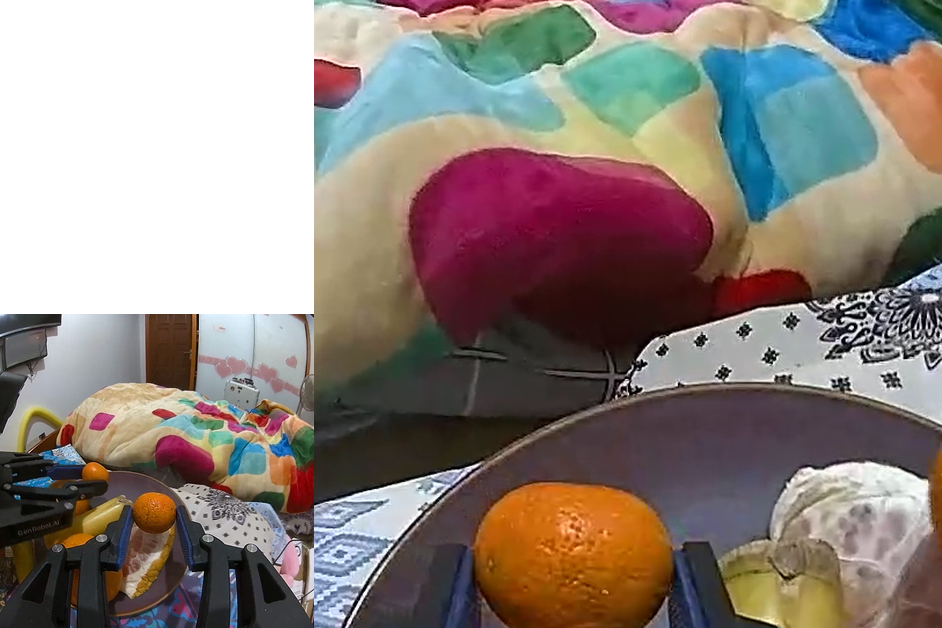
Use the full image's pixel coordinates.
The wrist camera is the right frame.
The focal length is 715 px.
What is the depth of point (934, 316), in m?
0.232
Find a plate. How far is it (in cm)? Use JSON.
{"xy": [693, 415], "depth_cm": 18.8}
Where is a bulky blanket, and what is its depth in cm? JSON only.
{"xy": [461, 137], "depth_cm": 32.2}
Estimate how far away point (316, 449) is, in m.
0.373
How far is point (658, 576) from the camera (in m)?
0.111
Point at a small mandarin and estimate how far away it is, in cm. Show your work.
Pixel: (574, 566)
Edge pixels: (475, 566), (672, 566)
Apparent size = 672 − 475 = 197 px
Physical size ≈ 3.2 cm
Depth = focal length × physical size / apparent size = 715 × 3.2 / 197 = 11.6 cm
